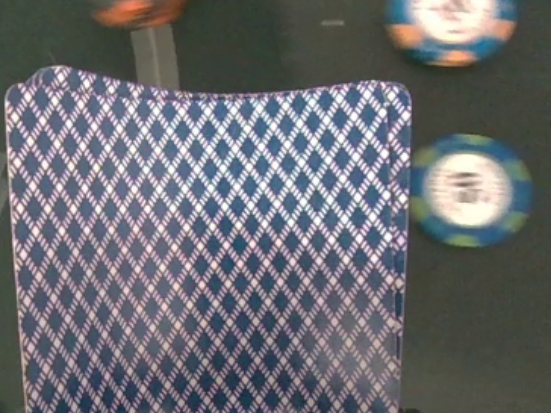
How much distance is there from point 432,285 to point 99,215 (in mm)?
152

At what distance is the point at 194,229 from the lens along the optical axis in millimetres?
83

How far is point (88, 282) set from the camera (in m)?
0.08

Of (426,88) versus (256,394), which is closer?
(256,394)

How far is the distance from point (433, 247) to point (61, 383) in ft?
0.52

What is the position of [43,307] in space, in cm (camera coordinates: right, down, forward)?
(-3.2, 1.4, 7.8)

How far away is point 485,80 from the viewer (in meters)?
0.23

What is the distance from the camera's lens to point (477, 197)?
8.42 inches

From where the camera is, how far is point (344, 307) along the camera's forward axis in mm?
85

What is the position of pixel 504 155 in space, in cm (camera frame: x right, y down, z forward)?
(7.9, -1.8, 21.8)

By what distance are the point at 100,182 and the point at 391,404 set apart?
0.05 m

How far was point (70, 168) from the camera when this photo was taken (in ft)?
0.26

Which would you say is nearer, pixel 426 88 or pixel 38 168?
pixel 38 168

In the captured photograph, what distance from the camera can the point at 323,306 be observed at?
8.4cm

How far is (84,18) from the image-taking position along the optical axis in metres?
0.22

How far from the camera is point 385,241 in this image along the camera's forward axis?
86 millimetres

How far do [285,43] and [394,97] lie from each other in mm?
142

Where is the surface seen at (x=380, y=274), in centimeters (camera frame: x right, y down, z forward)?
(1.5, 1.0, 8.6)

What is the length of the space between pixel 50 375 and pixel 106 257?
0.71 inches

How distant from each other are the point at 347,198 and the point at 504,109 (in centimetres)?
15.8

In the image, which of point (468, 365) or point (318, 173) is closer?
point (318, 173)
